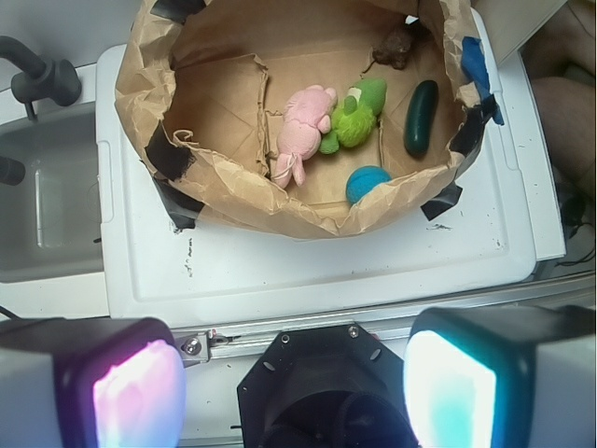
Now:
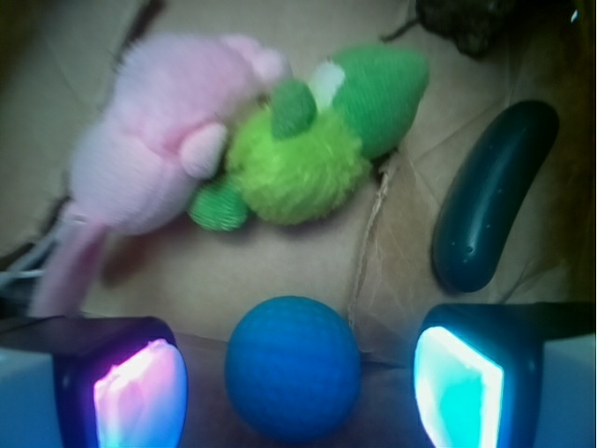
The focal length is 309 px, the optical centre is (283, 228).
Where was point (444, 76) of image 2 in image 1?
[391, 80]
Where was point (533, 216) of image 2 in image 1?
[438, 121]
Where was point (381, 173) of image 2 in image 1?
[379, 121]
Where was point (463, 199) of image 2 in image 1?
[410, 121]
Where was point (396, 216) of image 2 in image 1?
[388, 136]
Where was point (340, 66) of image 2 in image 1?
[358, 88]
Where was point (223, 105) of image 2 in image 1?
[327, 109]
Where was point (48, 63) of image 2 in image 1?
[225, 112]
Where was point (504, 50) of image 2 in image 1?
[411, 63]
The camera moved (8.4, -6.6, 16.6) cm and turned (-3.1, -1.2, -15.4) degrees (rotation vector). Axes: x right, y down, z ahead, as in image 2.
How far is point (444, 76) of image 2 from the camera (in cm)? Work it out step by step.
Same point in image 1: (391, 80)
Lens distortion: too large to triangulate
Estimated depth ~ 11.2 cm
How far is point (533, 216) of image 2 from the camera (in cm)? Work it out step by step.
Same point in image 1: (438, 121)
Lens distortion: too large to triangulate
Estimated depth ~ 10.0 cm
